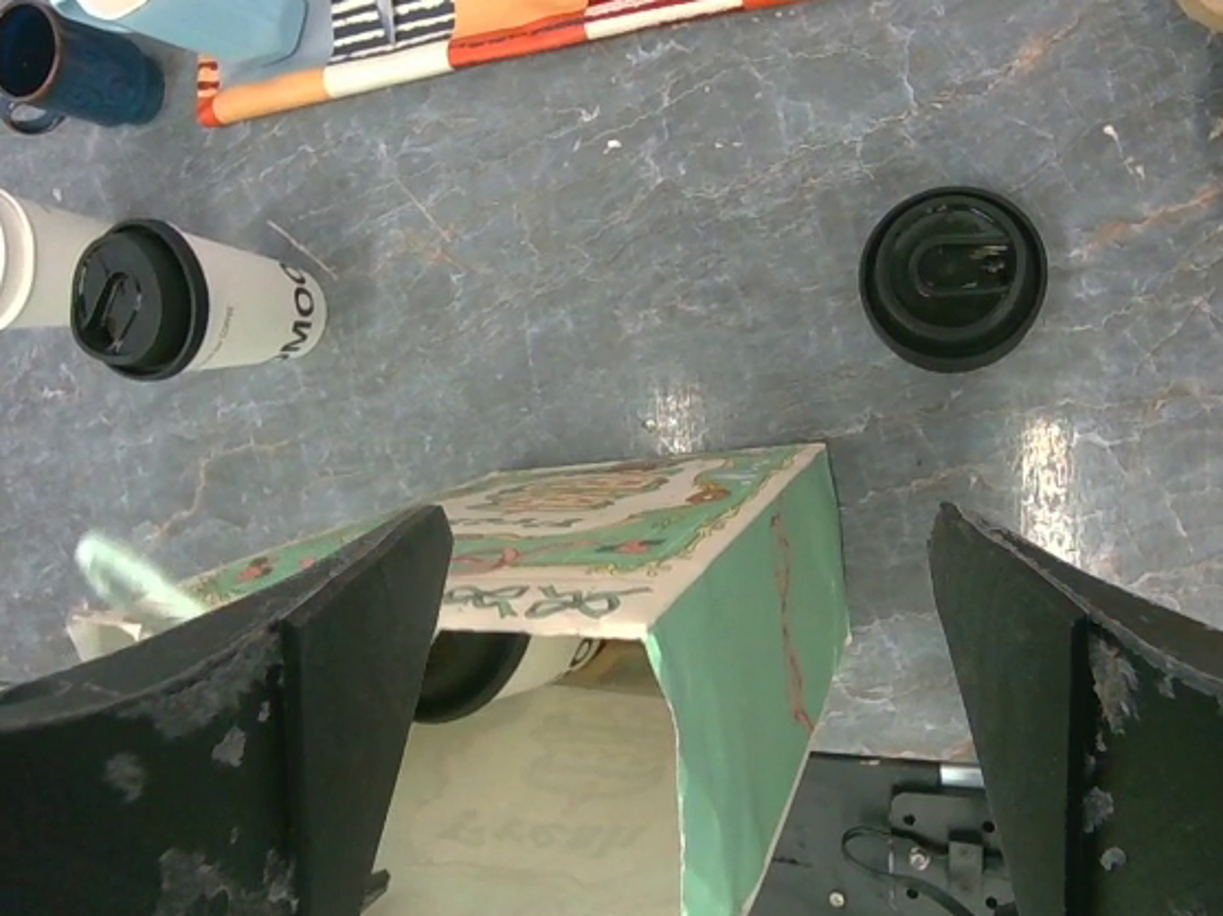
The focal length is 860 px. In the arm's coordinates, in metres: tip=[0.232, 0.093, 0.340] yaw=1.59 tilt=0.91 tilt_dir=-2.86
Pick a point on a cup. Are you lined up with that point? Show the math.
Cup: at (172, 302)
Spot straight below the gripper: (888, 438)
Gap right in the picture ≈ -0.359 m
Gap up in the picture ≈ 0.077 m
Picture right, in the arm's axes = (cos(yaw), sin(yaw)) = (cos(1.59), sin(1.59)) = (-0.019, 1.000)
Picture up, in the arm's axes = (-sin(yaw), cos(yaw)) = (-1.000, -0.019)
Move = gap right * picture right + gap up * picture up = -0.359 * (-0.019, 1.000) + 0.077 * (-1.000, -0.019) = (-0.070, -0.360) m
Target = tip + move = (0.232, 0.093) + (-0.070, -0.360) = (0.162, -0.267) m
Length of the move = sqrt((-0.070)^2 + (-0.360)^2) = 0.367 m
Lined up (within 0.02 m)? 0.367 >= 0.02, so no
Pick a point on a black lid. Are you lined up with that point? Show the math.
Black lid: at (954, 269)
Spot straight below the gripper: (888, 438)
Gap right in the picture ≈ 0.036 m
Gap up in the picture ≈ 0.082 m
Picture right, in the arm's axes = (cos(yaw), sin(yaw)) = (cos(1.59), sin(1.59)) = (-0.019, 1.000)
Picture up, in the arm's axes = (-sin(yaw), cos(yaw)) = (-1.000, -0.019)
Move = gap right * picture right + gap up * picture up = 0.036 * (-0.019, 1.000) + 0.082 * (-1.000, -0.019) = (-0.083, 0.034) m
Target = tip + move = (0.232, 0.093) + (-0.083, 0.034) = (0.149, 0.127) m
Length of the move = sqrt((-0.083)^2 + 0.034^2) = 0.090 m
Lined up (within 0.02 m)? 0.090 >= 0.02, so no
